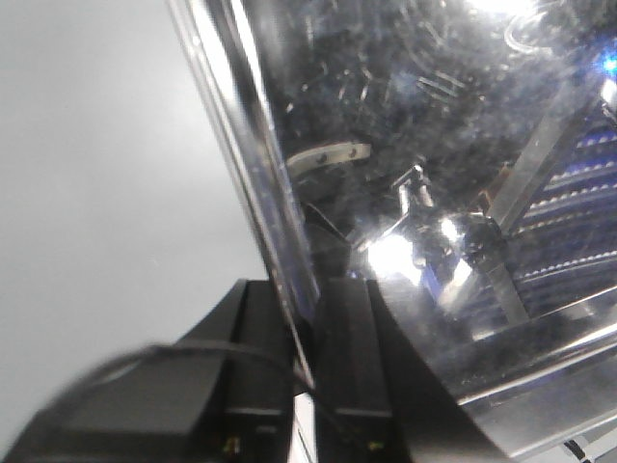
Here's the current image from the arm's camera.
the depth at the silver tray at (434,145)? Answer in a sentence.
The z-distance from the camera to the silver tray at (434,145) is 19.0cm.
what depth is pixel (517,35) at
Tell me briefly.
Measured from the camera, pixel (517,35) is 18.0cm away.
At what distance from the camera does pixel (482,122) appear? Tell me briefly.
In this image, the depth of pixel (482,122) is roughly 19.2cm.
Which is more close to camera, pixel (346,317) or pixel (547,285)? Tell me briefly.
Depth-wise, of pixel (346,317) and pixel (547,285), the nearer is pixel (346,317).
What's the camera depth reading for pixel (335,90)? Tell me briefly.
In this image, the depth of pixel (335,90) is roughly 17.5cm.
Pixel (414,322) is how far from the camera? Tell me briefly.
From the lens, pixel (414,322) is about 21.4cm away.
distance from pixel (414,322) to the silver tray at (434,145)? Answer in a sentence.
In the real scene, pixel (414,322) and the silver tray at (434,145) are separated by 8.0cm, point to point.
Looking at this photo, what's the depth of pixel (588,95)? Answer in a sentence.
The distance from the camera to pixel (588,95) comes out to 21.0cm.
